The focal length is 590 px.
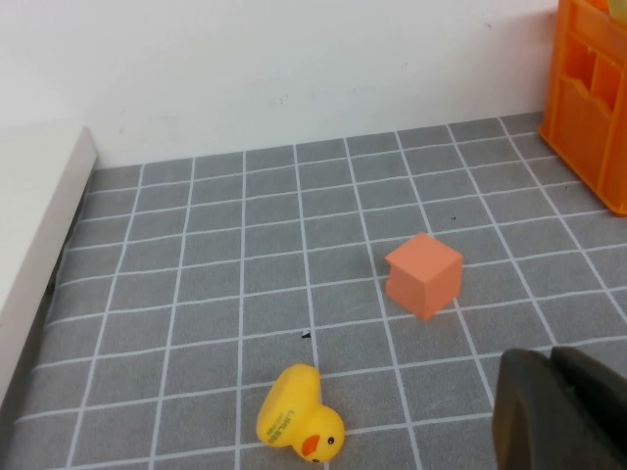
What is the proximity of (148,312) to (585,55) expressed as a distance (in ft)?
1.282

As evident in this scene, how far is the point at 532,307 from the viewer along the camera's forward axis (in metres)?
0.408

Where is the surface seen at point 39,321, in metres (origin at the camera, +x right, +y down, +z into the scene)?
(-0.198, 0.056, 0.436)

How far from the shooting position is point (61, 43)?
1.640ft

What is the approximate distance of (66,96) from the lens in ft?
1.755

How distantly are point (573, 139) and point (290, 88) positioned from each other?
246 millimetres

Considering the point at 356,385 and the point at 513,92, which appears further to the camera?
the point at 513,92

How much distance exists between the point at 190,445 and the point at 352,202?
0.811ft

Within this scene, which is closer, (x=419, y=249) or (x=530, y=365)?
(x=530, y=365)

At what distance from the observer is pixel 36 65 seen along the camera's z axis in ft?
1.681

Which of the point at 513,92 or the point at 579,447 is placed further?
the point at 513,92

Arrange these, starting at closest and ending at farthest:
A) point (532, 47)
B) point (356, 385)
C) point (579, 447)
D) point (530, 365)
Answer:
point (579, 447) < point (530, 365) < point (356, 385) < point (532, 47)

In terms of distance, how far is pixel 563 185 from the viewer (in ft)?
1.637

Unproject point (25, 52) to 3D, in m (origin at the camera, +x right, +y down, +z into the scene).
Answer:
(-0.240, -0.163, 0.504)

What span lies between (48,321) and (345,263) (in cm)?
22.2

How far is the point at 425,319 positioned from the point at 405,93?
9.47 inches

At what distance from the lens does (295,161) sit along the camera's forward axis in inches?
22.23

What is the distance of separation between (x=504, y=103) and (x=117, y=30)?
1.154ft

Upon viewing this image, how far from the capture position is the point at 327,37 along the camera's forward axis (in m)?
0.506

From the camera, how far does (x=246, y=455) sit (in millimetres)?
336

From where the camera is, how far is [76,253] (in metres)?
0.493

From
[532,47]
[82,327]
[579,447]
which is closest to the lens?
[579,447]

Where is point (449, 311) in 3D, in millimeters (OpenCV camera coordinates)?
(96, 46, 410)
